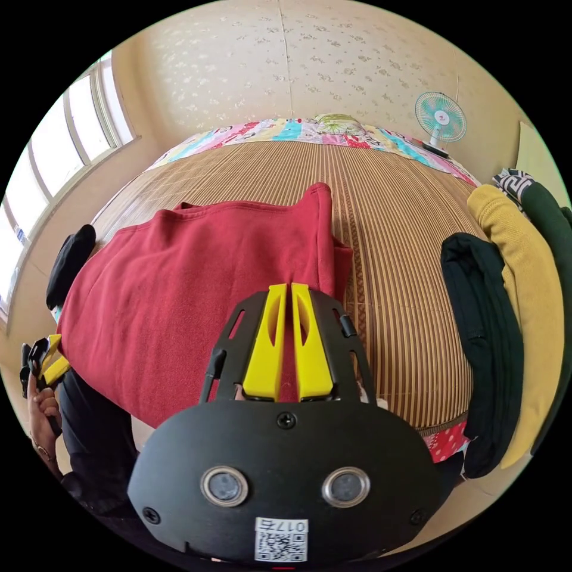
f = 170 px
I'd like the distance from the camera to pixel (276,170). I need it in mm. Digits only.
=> 400
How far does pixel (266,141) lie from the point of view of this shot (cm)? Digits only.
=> 58.1
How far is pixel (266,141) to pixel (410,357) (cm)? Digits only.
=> 90.3
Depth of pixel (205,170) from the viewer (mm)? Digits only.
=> 464
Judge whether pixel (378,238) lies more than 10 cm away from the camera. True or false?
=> True.
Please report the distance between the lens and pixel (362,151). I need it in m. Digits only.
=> 0.492
